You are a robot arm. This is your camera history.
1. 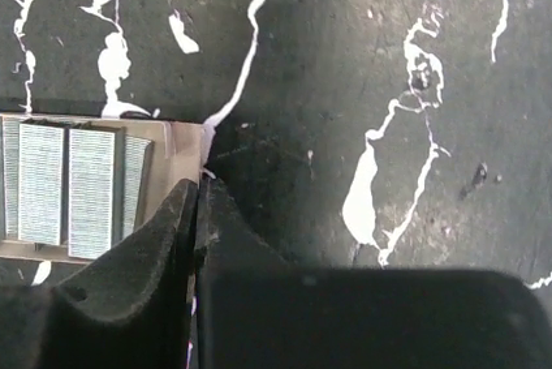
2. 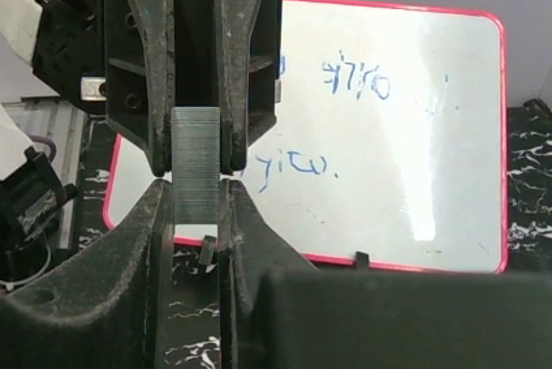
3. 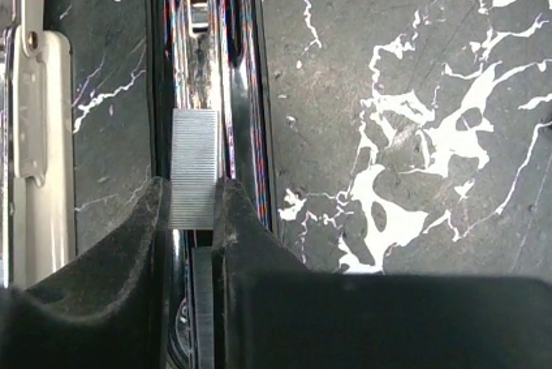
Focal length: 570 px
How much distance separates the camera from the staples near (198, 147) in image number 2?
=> 149 millimetres, roughly.
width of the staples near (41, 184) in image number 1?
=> Probably around 12 millimetres.
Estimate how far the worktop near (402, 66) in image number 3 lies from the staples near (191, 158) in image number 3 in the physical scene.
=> Somewhere around 82 millimetres.
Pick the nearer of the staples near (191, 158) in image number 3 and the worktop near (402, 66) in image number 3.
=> The staples, it seems.
